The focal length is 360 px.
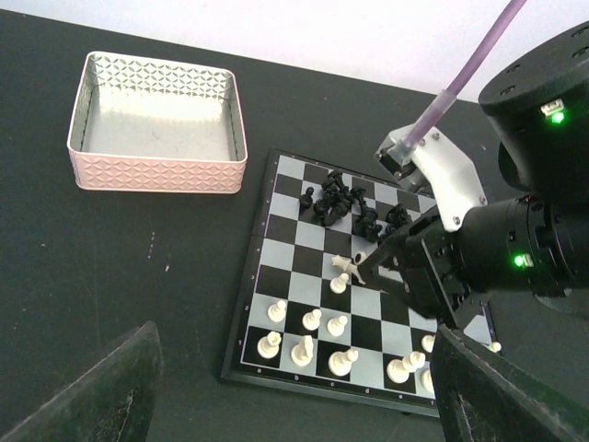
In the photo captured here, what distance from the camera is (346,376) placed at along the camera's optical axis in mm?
309

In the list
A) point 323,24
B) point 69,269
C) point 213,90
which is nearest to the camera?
point 69,269

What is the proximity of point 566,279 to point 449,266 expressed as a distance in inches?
2.38

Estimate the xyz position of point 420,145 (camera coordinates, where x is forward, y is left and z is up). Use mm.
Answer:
(230, -79, 50)

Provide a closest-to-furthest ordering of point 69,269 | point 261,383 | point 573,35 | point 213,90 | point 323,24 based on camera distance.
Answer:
1. point 573,35
2. point 261,383
3. point 69,269
4. point 213,90
5. point 323,24

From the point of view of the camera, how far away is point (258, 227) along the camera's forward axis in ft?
1.236

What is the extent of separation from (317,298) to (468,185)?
17.2 cm

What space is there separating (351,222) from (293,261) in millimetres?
93

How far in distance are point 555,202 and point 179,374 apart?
280 mm

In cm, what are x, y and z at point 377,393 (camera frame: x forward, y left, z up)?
(30.8, -7.0, -14.6)

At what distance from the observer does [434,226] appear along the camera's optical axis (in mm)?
223

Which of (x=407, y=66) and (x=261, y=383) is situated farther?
(x=407, y=66)

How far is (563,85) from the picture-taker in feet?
0.442

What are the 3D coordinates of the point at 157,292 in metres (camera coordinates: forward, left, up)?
(0.323, 0.124, -0.062)

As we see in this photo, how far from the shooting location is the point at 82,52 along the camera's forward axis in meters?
0.499

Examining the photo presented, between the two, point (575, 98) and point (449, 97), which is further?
point (449, 97)

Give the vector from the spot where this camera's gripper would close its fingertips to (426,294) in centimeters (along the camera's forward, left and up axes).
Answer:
(13.0, -8.1, -1.1)

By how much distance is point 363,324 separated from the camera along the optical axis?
343mm

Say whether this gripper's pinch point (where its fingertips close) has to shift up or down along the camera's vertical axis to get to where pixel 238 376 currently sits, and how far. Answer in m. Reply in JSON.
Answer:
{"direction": "down", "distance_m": 0.089}

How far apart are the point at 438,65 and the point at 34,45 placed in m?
0.664

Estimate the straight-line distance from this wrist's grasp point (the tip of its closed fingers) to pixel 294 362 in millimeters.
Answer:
224

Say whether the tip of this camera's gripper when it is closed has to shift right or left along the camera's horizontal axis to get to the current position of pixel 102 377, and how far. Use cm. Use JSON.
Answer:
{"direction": "left", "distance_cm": 3.7}

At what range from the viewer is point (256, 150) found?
0.466m

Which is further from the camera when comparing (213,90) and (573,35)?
(213,90)

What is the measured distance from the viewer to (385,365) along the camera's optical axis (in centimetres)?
32.5

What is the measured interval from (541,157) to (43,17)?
2.236 feet

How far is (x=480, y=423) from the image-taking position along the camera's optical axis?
2.95 inches
